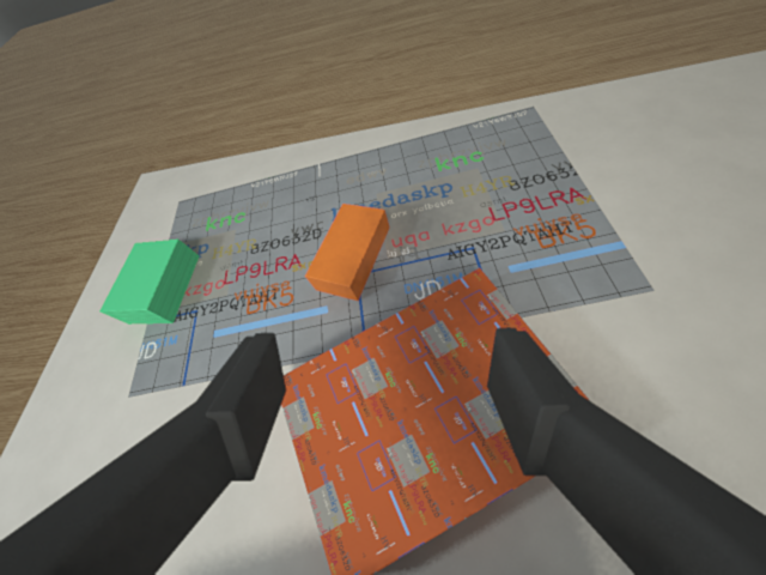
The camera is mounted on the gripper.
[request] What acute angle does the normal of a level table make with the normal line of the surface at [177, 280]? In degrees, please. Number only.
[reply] 90
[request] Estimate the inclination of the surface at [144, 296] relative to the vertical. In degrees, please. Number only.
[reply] 89
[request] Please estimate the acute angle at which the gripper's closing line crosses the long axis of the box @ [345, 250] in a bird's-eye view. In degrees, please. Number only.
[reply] 69
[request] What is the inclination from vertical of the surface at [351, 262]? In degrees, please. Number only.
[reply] 89
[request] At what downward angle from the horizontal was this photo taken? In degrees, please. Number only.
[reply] 59
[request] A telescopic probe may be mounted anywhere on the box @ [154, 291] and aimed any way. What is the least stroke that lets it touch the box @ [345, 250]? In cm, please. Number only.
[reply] 19.1
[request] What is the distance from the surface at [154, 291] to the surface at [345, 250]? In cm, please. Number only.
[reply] 24.1
